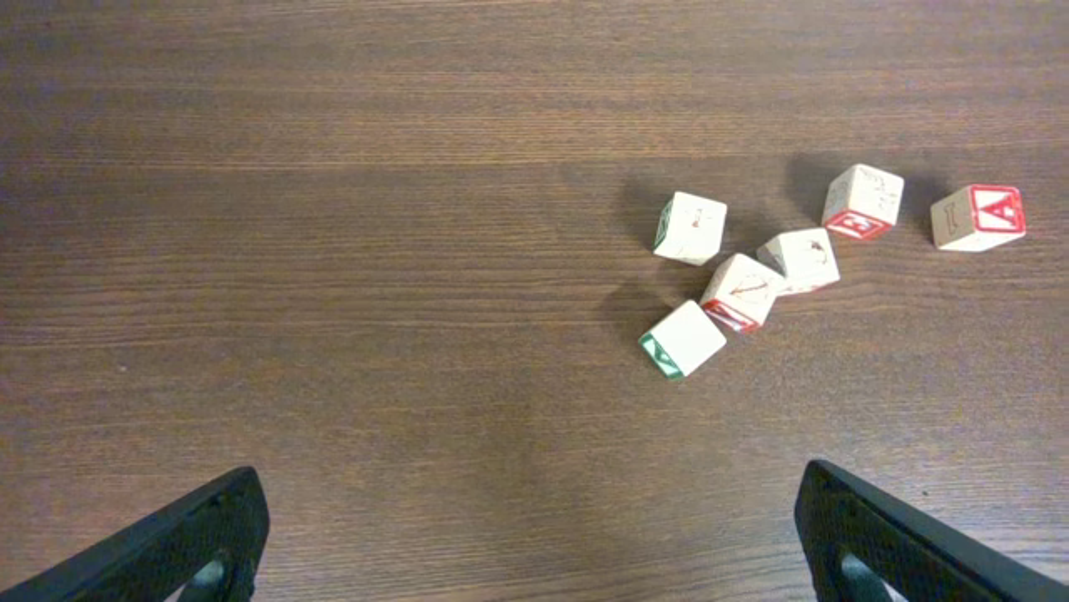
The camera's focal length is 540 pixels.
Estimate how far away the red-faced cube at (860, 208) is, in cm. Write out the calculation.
True size ~ 4.1 cm
Opposite edges: (854, 236), (871, 168)
Apparent size = sqrt((871 - 854)**2 + (236 - 168)**2) = 70 px
Distance = focal length * true size / apparent size = 540 * 4.1 / 70 = 31.6 cm
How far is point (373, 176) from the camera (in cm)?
33.8
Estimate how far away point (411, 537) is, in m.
0.290
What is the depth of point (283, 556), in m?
0.285
